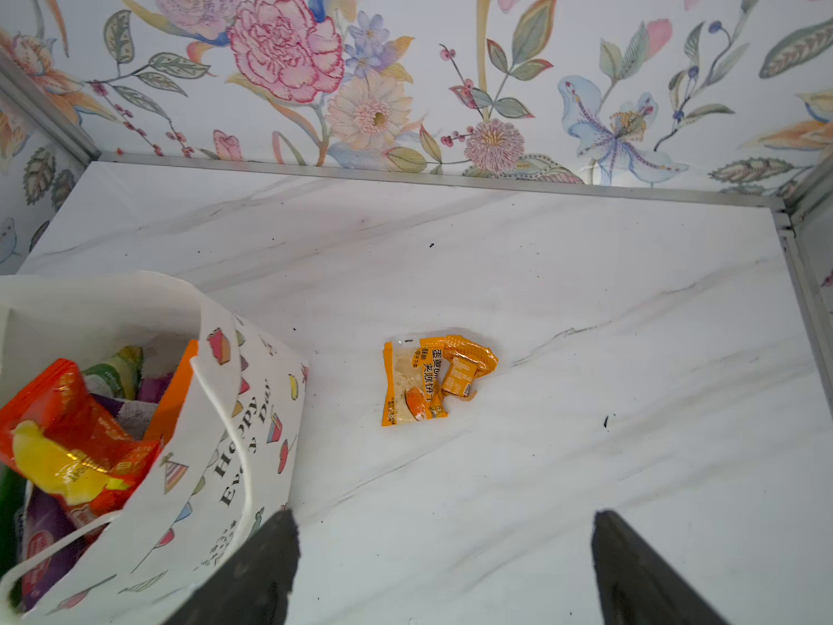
Q1. If we only count the gripper's forward direction, how far is the purple packet near (x=47, y=525) from the fingertips?
A1. 3.5 inches

Q2. Which way should the end effector shift to line up with the purple packet near (x=47, y=525), left or right?
A2. left

